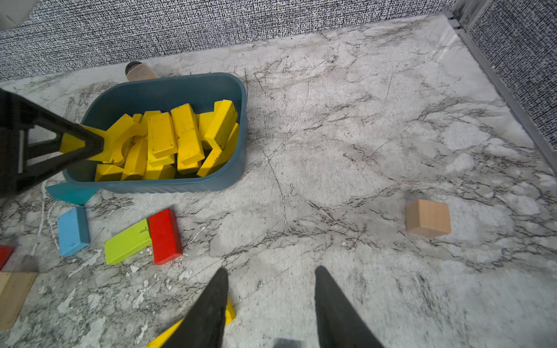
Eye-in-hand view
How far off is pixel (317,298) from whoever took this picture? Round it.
~9 cm.
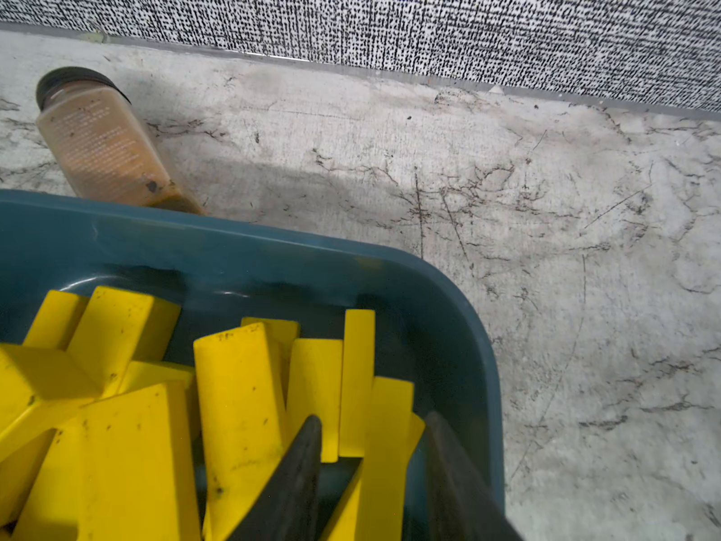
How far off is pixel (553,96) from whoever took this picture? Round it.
~24 cm.
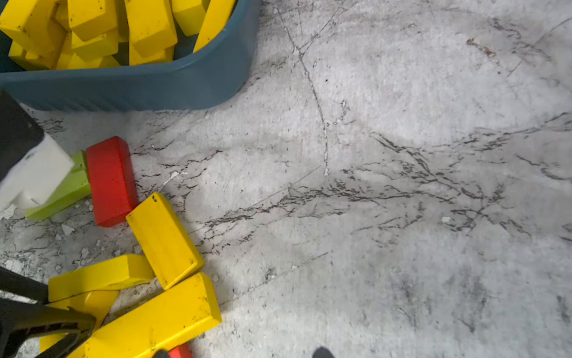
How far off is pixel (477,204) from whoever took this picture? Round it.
~19 cm.
